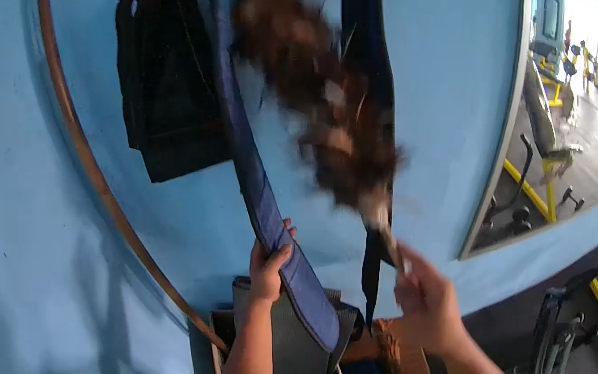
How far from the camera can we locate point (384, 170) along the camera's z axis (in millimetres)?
278

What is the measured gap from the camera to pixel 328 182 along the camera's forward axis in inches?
11.19

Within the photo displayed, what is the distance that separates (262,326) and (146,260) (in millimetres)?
326

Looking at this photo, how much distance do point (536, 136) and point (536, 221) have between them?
2.119ft

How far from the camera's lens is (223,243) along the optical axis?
0.669 m

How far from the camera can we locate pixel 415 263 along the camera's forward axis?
267 millimetres

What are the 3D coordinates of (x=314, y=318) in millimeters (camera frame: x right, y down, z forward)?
(25, 252, 484)

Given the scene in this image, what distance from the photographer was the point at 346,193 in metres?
0.279

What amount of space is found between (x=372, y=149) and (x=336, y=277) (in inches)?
22.82

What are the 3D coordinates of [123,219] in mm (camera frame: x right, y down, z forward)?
(-373, 74, 497)

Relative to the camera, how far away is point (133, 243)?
1.708 feet

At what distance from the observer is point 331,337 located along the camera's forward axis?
0.523m

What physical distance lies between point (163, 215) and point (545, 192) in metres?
2.300

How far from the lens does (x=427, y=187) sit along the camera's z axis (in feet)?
1.942

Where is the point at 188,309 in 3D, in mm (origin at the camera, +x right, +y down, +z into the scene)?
(-310, 340, 667)

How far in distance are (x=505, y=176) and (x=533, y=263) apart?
2.834 feet

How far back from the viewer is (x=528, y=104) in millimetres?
1427
